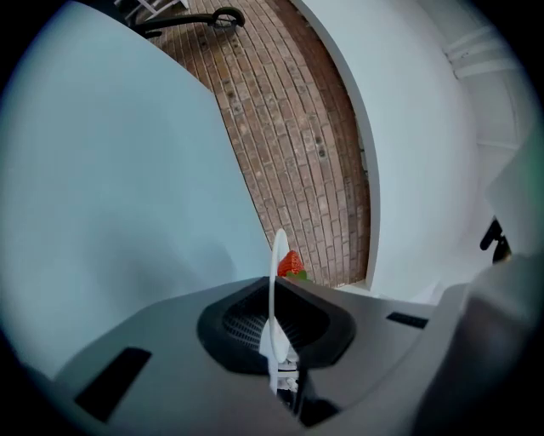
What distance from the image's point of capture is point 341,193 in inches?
26.75

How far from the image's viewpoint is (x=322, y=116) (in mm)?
537

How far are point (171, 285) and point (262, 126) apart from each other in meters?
0.71

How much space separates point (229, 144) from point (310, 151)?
0.42 meters

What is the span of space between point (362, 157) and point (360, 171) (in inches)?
3.04

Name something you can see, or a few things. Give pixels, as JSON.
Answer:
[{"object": "plate", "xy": [276, 261]}]

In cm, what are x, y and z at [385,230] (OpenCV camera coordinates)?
(65.9, 8.7, 60.2)

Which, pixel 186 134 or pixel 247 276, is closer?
pixel 186 134

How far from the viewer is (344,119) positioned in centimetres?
53.0

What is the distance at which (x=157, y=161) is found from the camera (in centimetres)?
18.6

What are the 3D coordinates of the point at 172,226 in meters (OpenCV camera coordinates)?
(-0.180, 0.019, 0.197)

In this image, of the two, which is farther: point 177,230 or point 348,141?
point 348,141

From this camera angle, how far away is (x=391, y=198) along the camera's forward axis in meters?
0.54

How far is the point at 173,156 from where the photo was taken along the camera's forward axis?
0.750 ft

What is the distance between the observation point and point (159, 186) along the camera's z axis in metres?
0.18

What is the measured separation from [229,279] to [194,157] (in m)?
0.35

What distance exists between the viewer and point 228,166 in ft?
1.68

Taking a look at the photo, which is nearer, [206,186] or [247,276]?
[206,186]
